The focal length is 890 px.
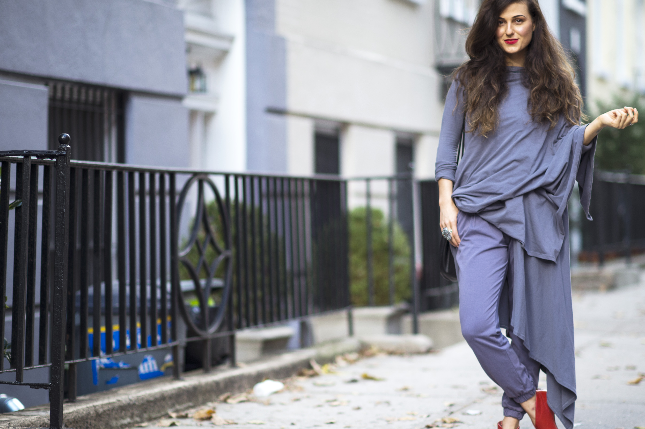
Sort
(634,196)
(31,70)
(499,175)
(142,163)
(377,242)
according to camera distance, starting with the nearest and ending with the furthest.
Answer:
(499,175)
(31,70)
(142,163)
(377,242)
(634,196)

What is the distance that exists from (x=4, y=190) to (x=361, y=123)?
6.84 m

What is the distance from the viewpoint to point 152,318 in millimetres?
4654

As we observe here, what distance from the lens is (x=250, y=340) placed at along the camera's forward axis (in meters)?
6.48

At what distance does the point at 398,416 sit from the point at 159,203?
5.62 ft

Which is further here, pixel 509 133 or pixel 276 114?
pixel 276 114

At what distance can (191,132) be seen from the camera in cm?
827

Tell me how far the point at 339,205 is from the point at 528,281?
3204 mm

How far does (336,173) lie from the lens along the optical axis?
32.9 ft

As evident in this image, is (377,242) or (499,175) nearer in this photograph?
(499,175)

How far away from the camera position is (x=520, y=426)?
14.6 ft

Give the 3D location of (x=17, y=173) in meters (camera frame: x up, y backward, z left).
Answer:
(0.17, -3.62, 1.26)

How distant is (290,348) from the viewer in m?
7.35

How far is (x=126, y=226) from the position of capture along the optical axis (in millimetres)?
5052

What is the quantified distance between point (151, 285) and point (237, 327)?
96 cm

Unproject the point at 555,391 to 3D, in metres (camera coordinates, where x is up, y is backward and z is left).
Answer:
(-0.73, -3.67, -0.96)

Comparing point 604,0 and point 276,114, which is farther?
point 604,0

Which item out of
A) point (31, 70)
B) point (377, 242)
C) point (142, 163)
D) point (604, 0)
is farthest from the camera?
point (604, 0)

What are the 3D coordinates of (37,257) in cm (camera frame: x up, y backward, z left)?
(-24, -489, 158)

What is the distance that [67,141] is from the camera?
3558mm

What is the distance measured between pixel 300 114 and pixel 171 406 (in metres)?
4.75

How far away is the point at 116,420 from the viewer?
432 cm

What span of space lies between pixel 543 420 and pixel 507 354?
0.36 metres
